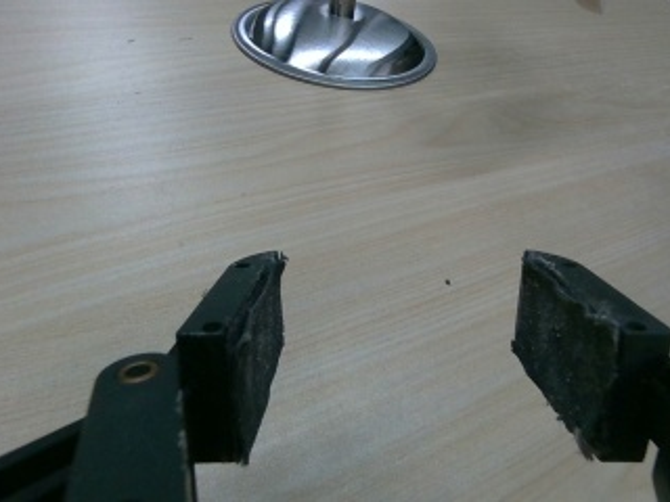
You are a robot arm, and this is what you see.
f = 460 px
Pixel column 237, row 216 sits 22 cm from the camera.
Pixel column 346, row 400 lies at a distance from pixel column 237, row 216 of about 11 cm.
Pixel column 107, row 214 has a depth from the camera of 22 cm.
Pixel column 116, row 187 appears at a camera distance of 23 cm.
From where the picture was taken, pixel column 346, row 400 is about 16 cm away.
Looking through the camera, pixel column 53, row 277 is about 19 cm away.
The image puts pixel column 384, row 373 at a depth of 17 cm.
